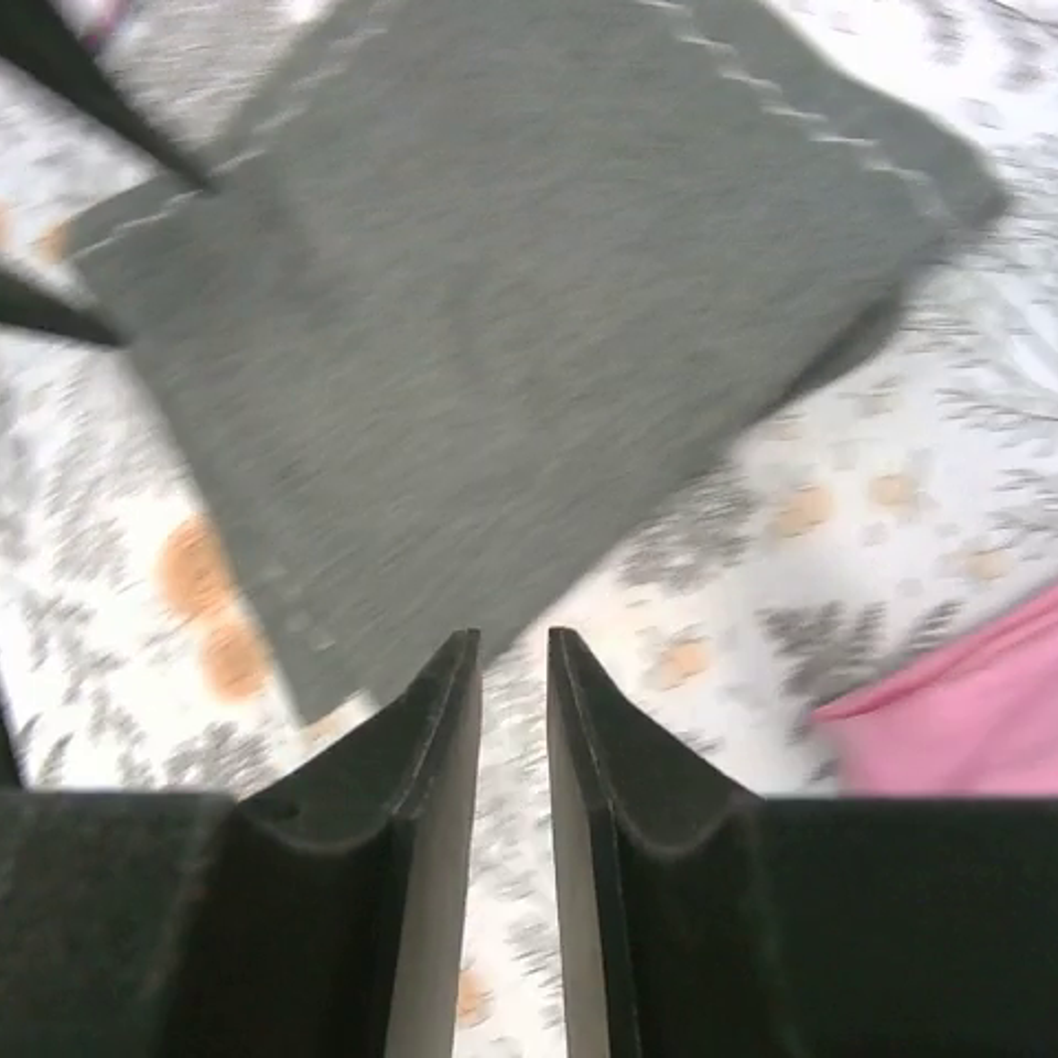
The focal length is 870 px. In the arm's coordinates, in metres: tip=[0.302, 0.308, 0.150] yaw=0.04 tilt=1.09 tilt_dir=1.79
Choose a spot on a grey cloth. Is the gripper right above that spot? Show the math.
Grey cloth: pixel (516, 254)
Going straight down, the gripper lands at: (659, 672)
Offset right in the image ≈ -0.045 m
Offset up in the image ≈ 0.148 m
Image right, in the arm's axes = (cos(yaw), sin(yaw)) = (cos(0.04), sin(0.04)) = (0.999, 0.040)
Image up, in the arm's axes = (-sin(yaw), cos(yaw)) = (-0.040, 0.999)
Move = offset right · image right + offset up · image up = -0.045 · (0.999, 0.040) + 0.148 · (-0.040, 0.999) = (-0.051, 0.146) m
New position = tip + move = (0.302, 0.308) + (-0.051, 0.146) = (0.251, 0.454) m
Length of the move = √((-0.051)² + 0.146²) = 0.155 m
Lined up (within 0.02 m)? 0.155 ≥ 0.02, so no
